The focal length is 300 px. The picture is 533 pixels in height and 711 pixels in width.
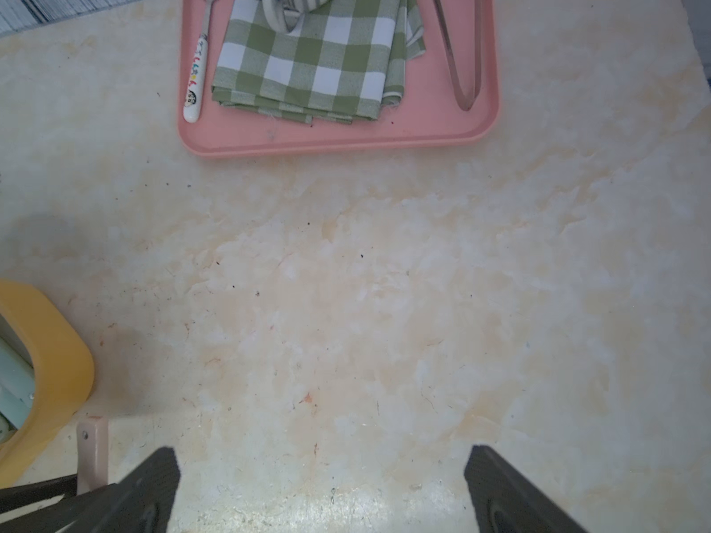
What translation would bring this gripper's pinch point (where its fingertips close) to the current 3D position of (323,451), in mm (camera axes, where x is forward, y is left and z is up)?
(166, 20, -99)

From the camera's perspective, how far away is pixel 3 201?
0.287m

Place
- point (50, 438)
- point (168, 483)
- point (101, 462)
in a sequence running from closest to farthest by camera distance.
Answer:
1. point (168, 483)
2. point (101, 462)
3. point (50, 438)

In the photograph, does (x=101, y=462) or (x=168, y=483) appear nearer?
(x=168, y=483)

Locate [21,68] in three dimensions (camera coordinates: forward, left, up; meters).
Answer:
(0.312, 0.379, 0.211)

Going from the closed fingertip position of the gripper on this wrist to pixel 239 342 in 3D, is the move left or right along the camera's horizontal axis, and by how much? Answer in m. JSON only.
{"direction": "left", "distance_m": 0.102}

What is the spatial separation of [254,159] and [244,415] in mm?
232

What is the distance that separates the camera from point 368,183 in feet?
0.972

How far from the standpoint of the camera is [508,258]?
0.946 ft

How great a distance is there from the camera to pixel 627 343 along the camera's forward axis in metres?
0.279

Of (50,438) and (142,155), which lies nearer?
(50,438)

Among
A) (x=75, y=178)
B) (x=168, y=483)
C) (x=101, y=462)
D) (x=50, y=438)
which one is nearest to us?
(x=168, y=483)

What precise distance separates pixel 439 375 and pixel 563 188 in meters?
0.197

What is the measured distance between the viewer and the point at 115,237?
0.284 m

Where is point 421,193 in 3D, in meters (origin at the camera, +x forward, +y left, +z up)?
(0.296, -0.061, 0.064)

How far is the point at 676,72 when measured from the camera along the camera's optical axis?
1.037ft

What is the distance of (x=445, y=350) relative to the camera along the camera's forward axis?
0.901 ft

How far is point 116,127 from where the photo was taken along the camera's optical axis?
11.90 inches

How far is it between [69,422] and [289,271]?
0.252 meters

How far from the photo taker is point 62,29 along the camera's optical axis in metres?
0.319

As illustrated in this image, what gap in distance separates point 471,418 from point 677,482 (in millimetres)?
166

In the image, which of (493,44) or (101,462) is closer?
(101,462)

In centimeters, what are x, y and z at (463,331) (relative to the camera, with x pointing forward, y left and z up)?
(27.8, -9.5, -5.6)

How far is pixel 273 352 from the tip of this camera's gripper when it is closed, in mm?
192

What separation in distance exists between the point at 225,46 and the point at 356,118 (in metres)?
0.151

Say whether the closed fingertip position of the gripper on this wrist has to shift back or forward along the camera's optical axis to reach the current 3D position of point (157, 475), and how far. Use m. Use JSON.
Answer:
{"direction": "back", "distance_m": 0.018}

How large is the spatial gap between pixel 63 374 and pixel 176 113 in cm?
25.5
